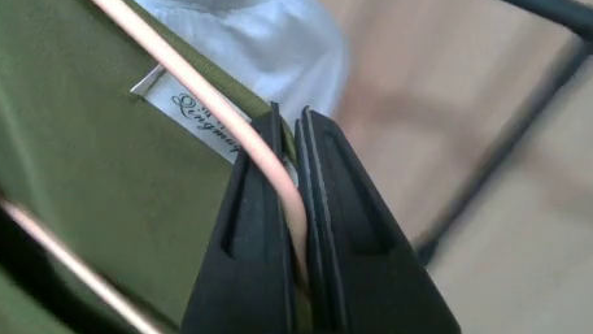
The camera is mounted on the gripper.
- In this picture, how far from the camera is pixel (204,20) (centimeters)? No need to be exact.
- approx. 44 cm
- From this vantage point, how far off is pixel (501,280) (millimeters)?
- approx. 889 mm
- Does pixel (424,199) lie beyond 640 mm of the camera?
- yes
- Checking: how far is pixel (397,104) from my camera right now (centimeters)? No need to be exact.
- approx. 79 cm
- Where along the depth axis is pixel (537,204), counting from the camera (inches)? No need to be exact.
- approx. 31 in
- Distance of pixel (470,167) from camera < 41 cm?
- no
